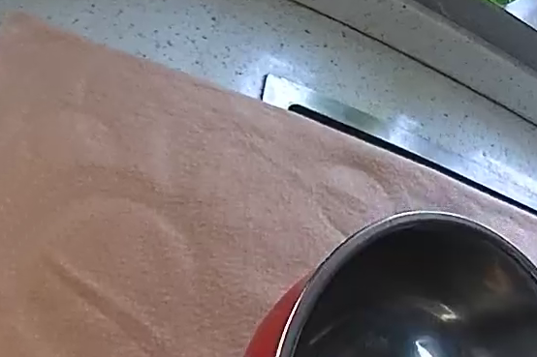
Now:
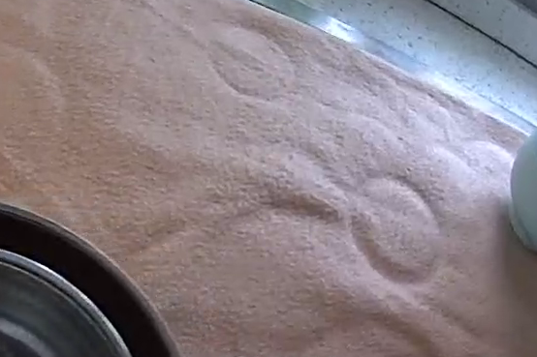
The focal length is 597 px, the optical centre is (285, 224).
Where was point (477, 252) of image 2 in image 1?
out of view
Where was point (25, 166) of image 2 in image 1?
[163, 333]
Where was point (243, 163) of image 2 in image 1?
hidden
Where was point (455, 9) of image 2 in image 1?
[522, 111]
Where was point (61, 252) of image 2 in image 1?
out of view
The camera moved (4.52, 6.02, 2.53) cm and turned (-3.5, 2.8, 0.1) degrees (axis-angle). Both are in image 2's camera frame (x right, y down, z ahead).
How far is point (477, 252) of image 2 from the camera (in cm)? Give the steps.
In image 1: out of view, so can't triangulate
Estimated depth ≈ 36.2 cm
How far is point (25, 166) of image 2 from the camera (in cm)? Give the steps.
In image 1: (163, 333)
Lens distortion: too large to triangulate
Estimated depth ≈ 24.8 cm
